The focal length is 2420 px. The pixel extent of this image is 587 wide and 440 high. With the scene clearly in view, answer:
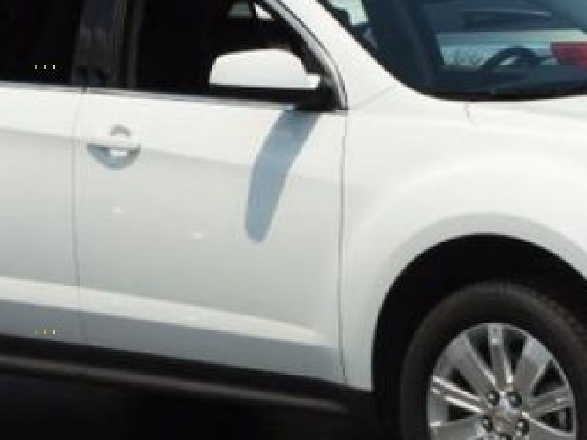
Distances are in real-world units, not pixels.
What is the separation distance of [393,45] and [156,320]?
1139mm

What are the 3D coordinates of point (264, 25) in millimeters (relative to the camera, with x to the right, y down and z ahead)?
(-92, -617, 7687)

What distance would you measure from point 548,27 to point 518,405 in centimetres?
156

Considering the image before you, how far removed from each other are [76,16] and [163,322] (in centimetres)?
115

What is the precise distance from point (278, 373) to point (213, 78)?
0.91m

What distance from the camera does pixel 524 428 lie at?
670cm

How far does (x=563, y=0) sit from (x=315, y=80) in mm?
1228

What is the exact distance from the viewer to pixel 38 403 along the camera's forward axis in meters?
9.64

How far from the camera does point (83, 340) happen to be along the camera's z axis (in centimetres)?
781

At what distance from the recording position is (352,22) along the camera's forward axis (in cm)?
738

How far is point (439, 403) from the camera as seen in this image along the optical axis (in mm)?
6875

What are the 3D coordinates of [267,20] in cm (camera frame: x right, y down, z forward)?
(-8, -63, 764)

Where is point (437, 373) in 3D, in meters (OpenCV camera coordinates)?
(0.41, 0.44, 6.86)

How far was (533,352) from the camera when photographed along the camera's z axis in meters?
6.65

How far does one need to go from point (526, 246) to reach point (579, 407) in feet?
1.59

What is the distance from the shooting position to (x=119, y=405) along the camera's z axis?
9481 millimetres

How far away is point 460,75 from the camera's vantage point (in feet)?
23.8

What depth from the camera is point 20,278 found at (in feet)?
26.2
